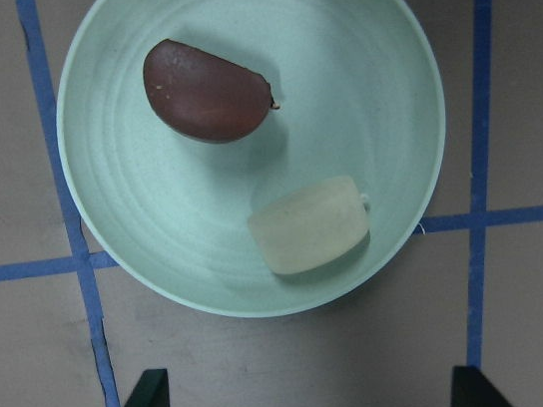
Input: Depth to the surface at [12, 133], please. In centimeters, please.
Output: around 25.7 centimeters
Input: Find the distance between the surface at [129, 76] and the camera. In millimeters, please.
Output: around 247 millimeters
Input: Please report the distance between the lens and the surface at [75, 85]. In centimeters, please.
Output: around 23.1 centimeters
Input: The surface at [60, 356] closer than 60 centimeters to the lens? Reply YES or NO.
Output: YES
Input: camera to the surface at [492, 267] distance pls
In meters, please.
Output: around 0.288 meters
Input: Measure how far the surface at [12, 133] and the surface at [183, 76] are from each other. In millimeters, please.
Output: around 113 millimeters
